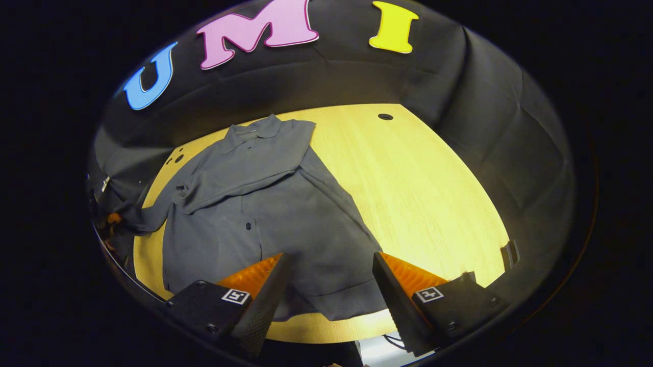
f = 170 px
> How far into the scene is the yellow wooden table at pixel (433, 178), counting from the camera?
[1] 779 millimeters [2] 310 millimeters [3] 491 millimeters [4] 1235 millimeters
[2]
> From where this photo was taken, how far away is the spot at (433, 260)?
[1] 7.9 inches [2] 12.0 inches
[1]
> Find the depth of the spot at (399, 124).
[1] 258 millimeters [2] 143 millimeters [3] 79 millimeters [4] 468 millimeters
[4]
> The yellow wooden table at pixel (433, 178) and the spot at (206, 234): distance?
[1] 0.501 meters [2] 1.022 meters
[1]
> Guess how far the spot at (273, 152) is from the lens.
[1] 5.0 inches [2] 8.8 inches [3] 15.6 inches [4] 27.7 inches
[3]
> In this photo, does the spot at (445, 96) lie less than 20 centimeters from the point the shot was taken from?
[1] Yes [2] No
[2]
